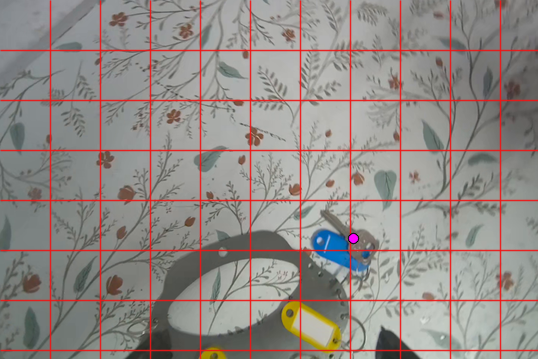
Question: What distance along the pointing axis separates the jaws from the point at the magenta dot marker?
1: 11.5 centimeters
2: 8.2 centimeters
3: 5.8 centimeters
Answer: 1

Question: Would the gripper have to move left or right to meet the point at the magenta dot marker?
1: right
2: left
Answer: 1

